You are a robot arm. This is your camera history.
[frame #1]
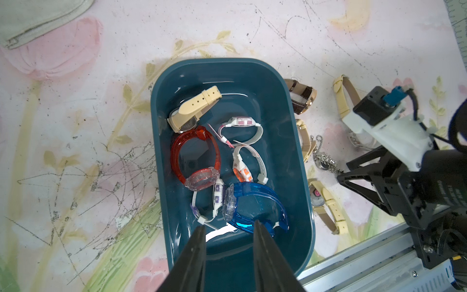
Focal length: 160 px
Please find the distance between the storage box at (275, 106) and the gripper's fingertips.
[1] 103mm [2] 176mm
2
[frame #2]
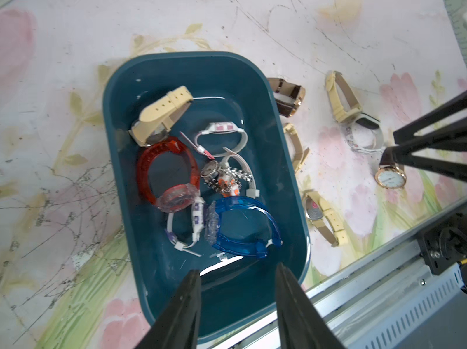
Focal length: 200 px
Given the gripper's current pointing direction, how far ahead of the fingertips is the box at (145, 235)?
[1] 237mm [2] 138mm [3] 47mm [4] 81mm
4
